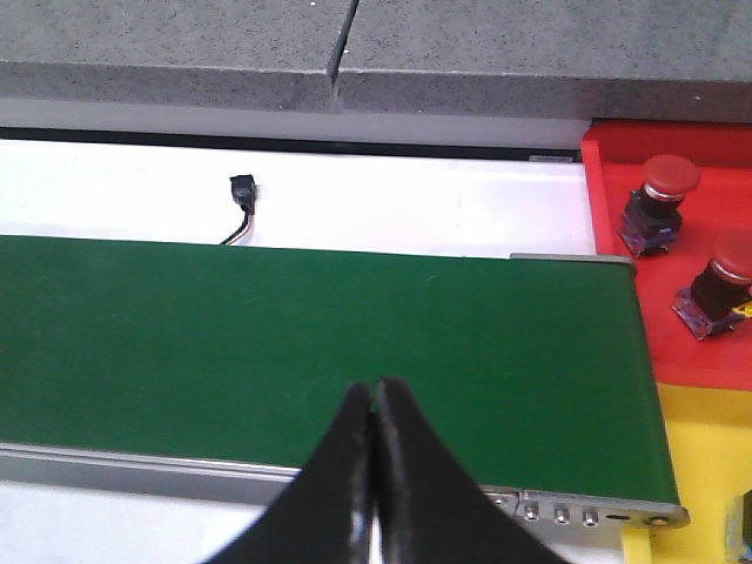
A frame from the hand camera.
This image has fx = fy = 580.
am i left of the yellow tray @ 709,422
yes
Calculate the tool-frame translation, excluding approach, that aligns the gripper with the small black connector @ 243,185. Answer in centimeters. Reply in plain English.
Aligning the claw with the small black connector @ 243,185 in the gripper's own frame takes 12.1 cm to the left and 4.1 cm down.
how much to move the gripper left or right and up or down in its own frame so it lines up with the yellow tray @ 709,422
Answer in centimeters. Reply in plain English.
The in-plane displacement from the gripper axis to the yellow tray @ 709,422 amounts to 20.7 cm to the right and 14.9 cm down.
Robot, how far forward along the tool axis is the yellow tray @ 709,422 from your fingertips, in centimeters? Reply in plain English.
For the fingertips to be even with the yellow tray @ 709,422, the arm must advance 21.4 cm.
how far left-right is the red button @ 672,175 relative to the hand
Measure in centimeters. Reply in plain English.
The lateral move that lines the hand up with the red button @ 672,175 is 20.1 cm to the right.
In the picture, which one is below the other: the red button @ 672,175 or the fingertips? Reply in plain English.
In the picture, the fingertips are below the red button @ 672,175.
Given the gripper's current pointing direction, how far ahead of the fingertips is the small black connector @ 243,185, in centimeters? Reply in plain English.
The approach depth from the fingertips to the small black connector @ 243,185 is about 41.3 cm.
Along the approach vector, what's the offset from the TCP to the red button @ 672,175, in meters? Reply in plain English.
For the fingertips to be even with the red button @ 672,175, the arm must advance 0.301 m.
